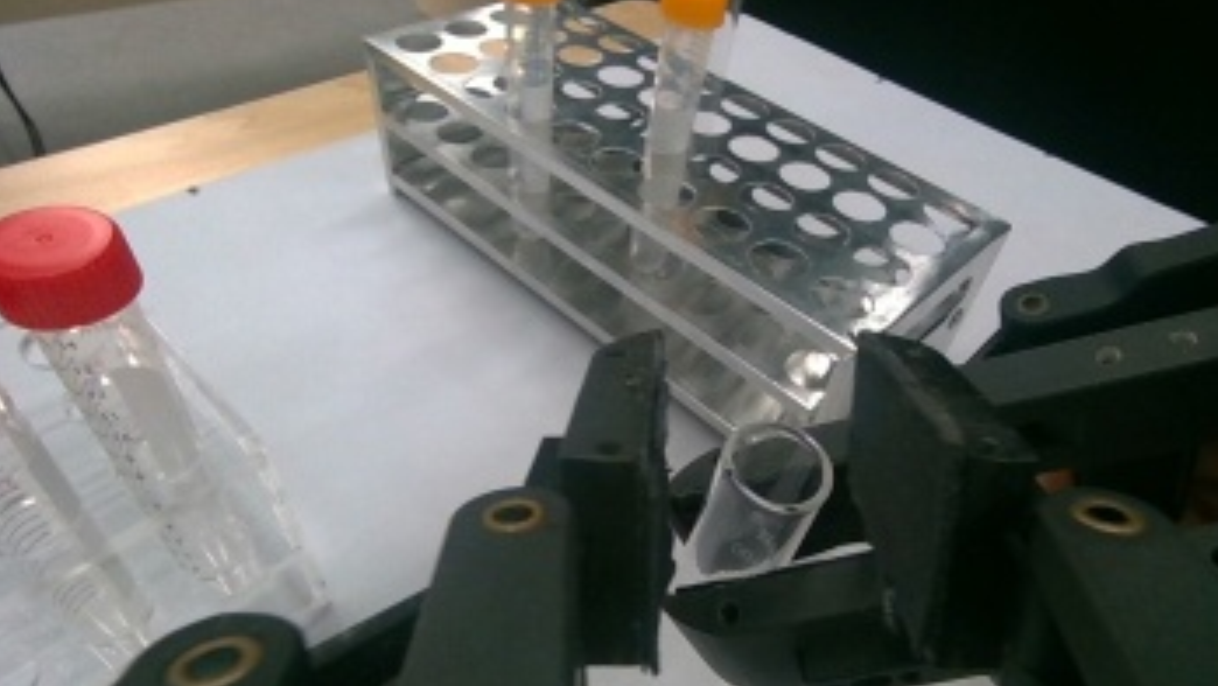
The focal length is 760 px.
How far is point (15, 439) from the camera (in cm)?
13.2
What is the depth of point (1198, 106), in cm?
85.2
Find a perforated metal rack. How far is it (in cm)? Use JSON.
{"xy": [827, 250], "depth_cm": 23.9}
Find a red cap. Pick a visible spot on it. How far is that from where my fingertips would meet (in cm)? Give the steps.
Where the fingertips would meet: pixel (749, 398), depth ≈ 11.2 cm
Red cap: pixel (57, 267), depth ≈ 12.0 cm
Forward = object depth - fingertip depth = 12.0 - 11.2 = 0.8 cm
Right of the fingertips ≈ -10.9 cm
Down from the fingertips ≈ -2.1 cm
Total distance = √(forward² + right² + down²) = √(0.8² + (-10.9)² + (-2.1)²) = 11.1 cm
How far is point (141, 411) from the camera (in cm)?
14.6
